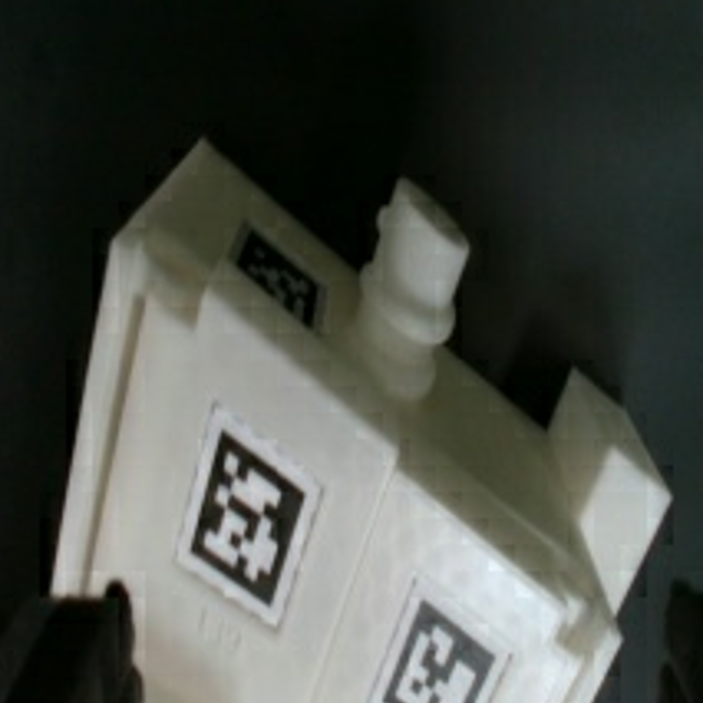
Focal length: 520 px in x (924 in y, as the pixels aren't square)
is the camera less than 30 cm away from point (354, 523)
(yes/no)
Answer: yes
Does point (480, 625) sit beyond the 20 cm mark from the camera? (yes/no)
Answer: no
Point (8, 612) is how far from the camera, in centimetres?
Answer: I'd say 19.5 cm.
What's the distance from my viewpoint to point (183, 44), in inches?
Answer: I'd say 5.9 in.
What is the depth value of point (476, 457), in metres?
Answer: 0.132 m from the camera.
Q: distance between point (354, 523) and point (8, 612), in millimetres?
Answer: Just about 154 mm.
